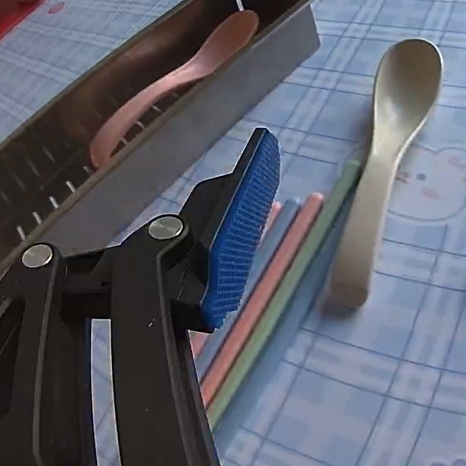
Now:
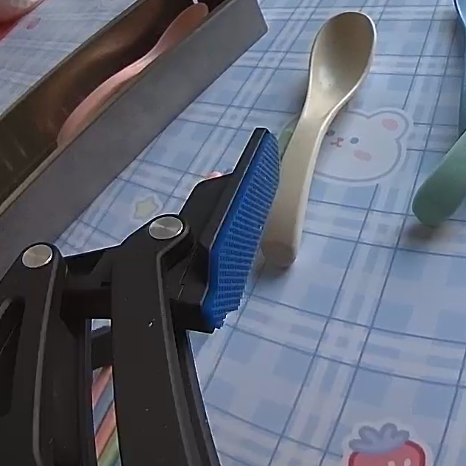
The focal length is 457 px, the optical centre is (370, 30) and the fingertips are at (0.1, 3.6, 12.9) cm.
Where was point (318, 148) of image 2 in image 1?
[391, 186]
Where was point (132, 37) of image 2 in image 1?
[173, 41]
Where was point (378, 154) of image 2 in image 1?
[446, 193]
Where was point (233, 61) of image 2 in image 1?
[285, 77]
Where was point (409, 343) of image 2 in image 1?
out of view
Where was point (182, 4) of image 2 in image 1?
[228, 10]
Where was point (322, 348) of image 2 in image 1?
[394, 389]
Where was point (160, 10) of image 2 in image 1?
[203, 13]
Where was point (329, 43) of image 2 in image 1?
[395, 71]
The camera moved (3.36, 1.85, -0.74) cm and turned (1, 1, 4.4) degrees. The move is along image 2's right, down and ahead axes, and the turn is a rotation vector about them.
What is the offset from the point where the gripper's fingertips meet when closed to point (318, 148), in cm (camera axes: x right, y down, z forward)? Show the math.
Match in image 1: (391, 186)
Lens distortion: small
Without the rotation = (391, 186) rotated by (-1, -1, -4.4) degrees = (395, 193)
Shift in x = 395 - 318 = 77 px
Pixels from centre = 395 - 370 = 25 px
Depth = (focal length * move right - pixels from centre * move ahead) / shift = (457 * 3.36 - 25 * (-0.74)) / 77 = (1535.52 - (-18.5)) / 77 = 1554.02 / 77 = 20.2 cm
Right of the camera ≈ -2.4 cm
Down from the camera ≈ 5.4 cm
Offset = (right, down, depth) - fingertips = (-2.4, 5.4, 20.2) - (0.1, 3.6, 12.9) = (-2.5, 1.8, 7.3) cm
Between the fingers? no
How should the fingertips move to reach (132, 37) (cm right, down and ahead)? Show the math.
Match in image 1: (173, 41)
Lens distortion: too large to triangulate
Depth by eye ≈ 30.4 cm
Right of the camera ≈ -17.5 cm
Down from the camera ≈ 0.5 cm
Offset = (right, down, depth) - fingertips = (-17.5, 0.5, 30.4) - (0.1, 3.6, 12.9) = (-17.6, -3.1, 17.5) cm
Between the fingers? no
